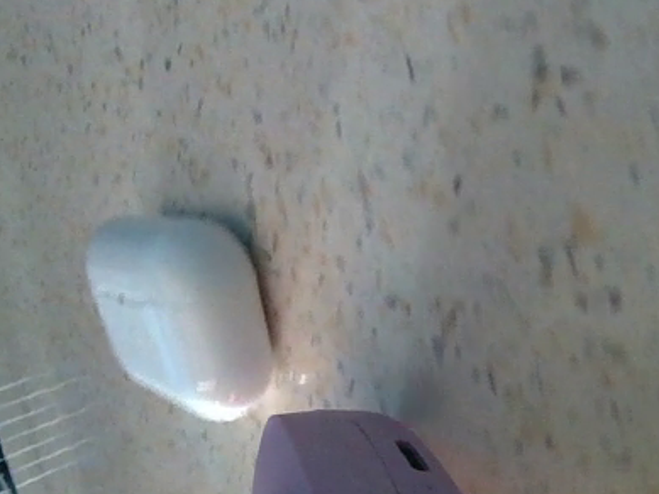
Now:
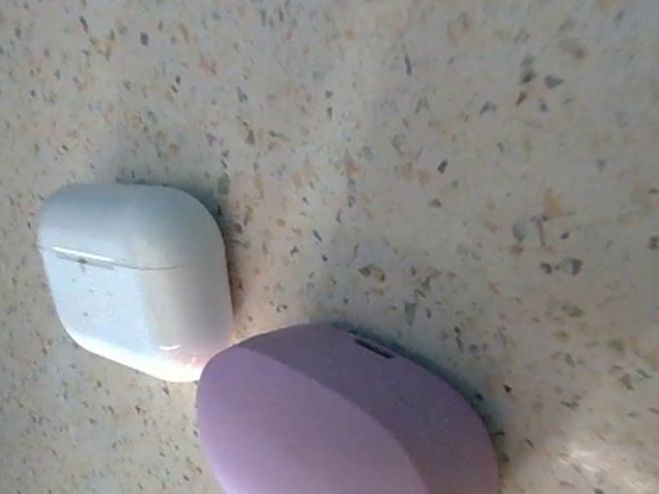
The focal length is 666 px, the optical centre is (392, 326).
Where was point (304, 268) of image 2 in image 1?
[332, 297]
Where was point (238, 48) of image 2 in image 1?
[248, 66]
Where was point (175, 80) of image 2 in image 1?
[198, 104]
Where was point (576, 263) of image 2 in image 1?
[615, 293]
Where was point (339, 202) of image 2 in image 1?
[358, 227]
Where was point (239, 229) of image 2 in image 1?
[269, 256]
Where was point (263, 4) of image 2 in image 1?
[265, 15]
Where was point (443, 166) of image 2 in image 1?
[457, 184]
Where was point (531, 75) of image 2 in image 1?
[543, 69]
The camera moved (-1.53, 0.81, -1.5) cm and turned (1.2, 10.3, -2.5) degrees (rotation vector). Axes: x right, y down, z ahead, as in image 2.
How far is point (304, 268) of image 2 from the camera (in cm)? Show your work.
Same point in image 1: (332, 297)
Lens distortion: small
Corrected for the turn = (332, 297) rotated by (-1.2, -10.3, 2.5) degrees = (209, 305)
Disparity in x = 209 - 304 = -95 px
Pixels from centre = 209 - 392 = -183 px
Depth = (focal length * move right - pixels from centre * move ahead) / disparity = (666 * (-1.53) - (-183) * (-1.5)) / (-95) = (-1018.98 - 274.5) / (-95) = -1293.48 / (-95) = 13.6 cm
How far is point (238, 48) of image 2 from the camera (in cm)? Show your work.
Same point in image 1: (248, 66)
Lens distortion: small
Corrected for the turn = (248, 66) rotated by (-1.2, -10.3, 2.5) degrees = (130, 59)
Disparity in x = 130 - 238 = -108 px
Pixels from centre = 130 - 392 = -262 px
Depth = (focal length * move right - pixels from centre * move ahead) / disparity = (666 * (-1.53) - (-262) * (-1.5)) / (-108) = (-1018.98 - 393) / (-108) = -1411.98 / (-108) = 13.1 cm
